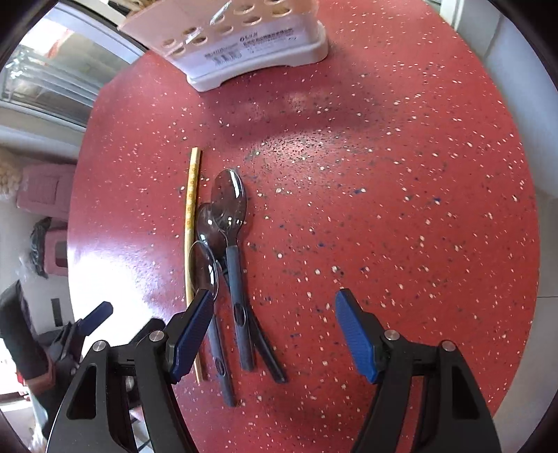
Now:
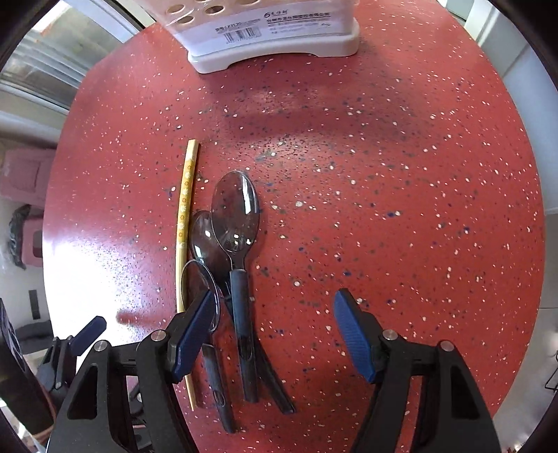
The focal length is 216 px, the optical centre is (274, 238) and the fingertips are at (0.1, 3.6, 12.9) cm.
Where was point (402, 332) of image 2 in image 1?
[380, 300]
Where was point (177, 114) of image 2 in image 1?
[183, 127]
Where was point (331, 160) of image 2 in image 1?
[303, 152]
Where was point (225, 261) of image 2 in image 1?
[223, 241]
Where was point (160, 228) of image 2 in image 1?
[173, 220]
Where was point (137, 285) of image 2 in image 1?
[154, 270]
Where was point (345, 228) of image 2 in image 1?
[317, 206]
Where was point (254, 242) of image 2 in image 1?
[243, 222]
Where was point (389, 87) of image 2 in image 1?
[355, 83]
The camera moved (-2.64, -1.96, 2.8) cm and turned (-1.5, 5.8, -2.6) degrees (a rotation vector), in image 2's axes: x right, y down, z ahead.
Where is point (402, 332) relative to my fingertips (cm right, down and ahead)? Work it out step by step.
Same point in image 1: (380, 300)
Lens distortion: too large to triangulate
Estimated depth ~ 11.4 cm
Right of the camera ~ 8.5 cm
Down from the camera ~ 6.2 cm
From the fingertips = (right, down, depth) - fingertips = (8.5, 6.2, 11.4) - (0.1, 3.6, 12.9) = (8.4, 2.6, -1.5) cm
If I closed now, would that point be between the fingertips? no
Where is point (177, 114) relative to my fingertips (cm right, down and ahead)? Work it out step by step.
Same point in image 1: (183, 127)
Lens distortion: large, but it has little effect on this depth
Without the rotation = (183, 127) rotated by (1.5, -5.8, 2.6) degrees = (160, 109)
Parallax in x = 160 - 177 = -17 px
Pixels from centre = 160 - 274 = -114 px
Depth = (focal length * move right - pixels from centre * move ahead) / parallax = (216 * (-2.64) - (-114) * 2.8) / (-17) = (-570.24 - (-319.2)) / (-17) = -251.04 / (-17) = 14.8 cm
Right of the camera ~ -8.2 cm
Down from the camera ~ -10.6 cm
From the fingertips = (right, down, depth) - fingertips = (-8.2, -10.6, 14.8) - (0.1, 3.6, 12.9) = (-8.3, -14.2, 1.9) cm
If I closed now, would that point be between the fingertips? no
